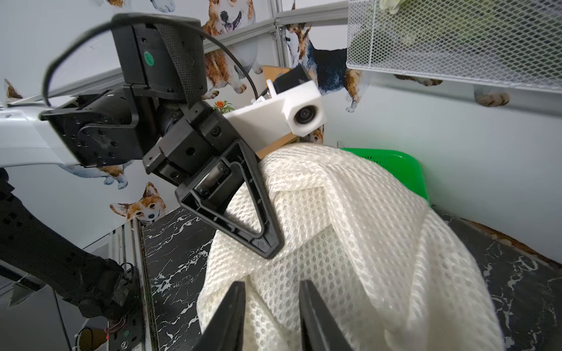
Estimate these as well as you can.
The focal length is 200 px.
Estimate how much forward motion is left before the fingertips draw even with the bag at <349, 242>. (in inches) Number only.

0.6

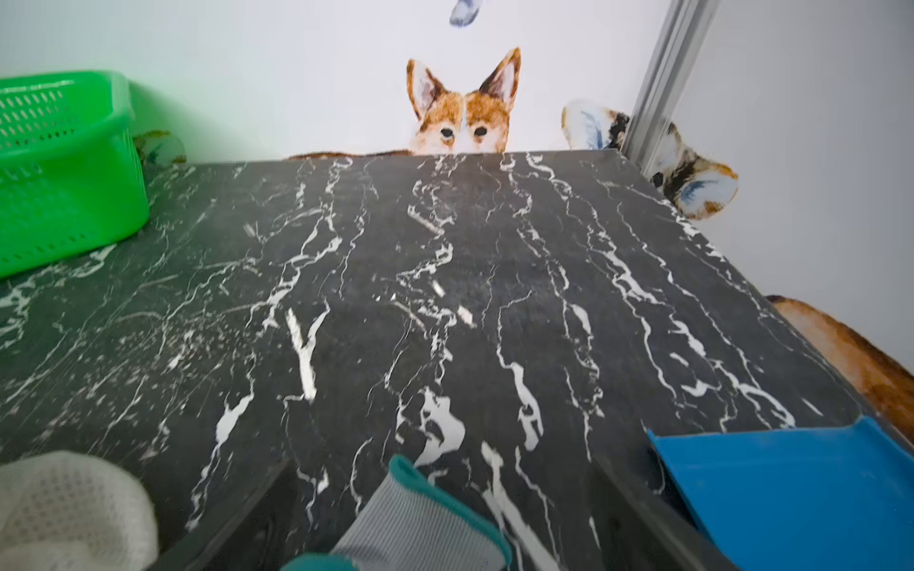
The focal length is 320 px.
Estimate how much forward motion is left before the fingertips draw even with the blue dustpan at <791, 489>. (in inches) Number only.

1.5

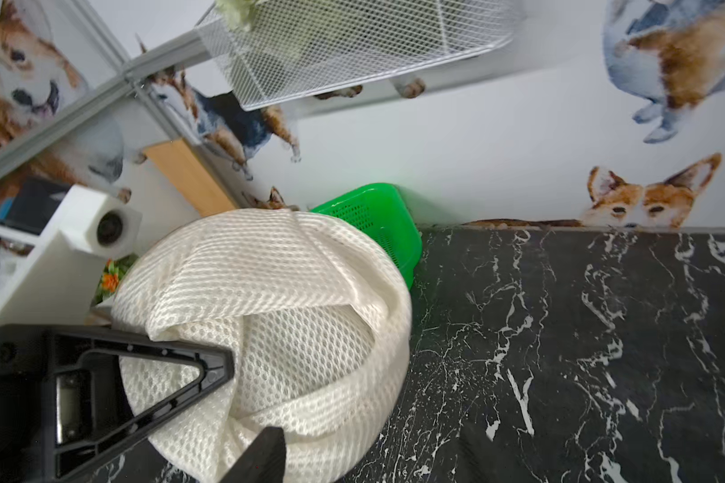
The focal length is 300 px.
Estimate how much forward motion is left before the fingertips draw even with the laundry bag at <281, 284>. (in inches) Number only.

3.5

